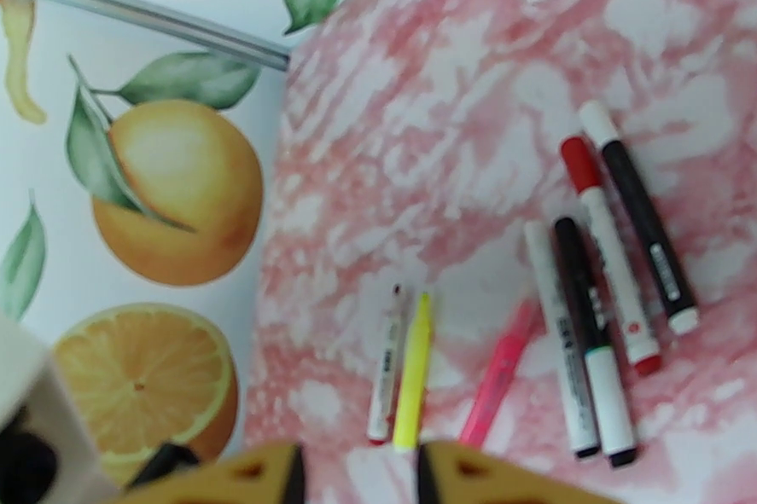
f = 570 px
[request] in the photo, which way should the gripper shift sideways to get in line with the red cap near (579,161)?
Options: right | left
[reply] right
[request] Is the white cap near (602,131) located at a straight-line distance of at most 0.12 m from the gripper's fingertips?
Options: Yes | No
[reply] No
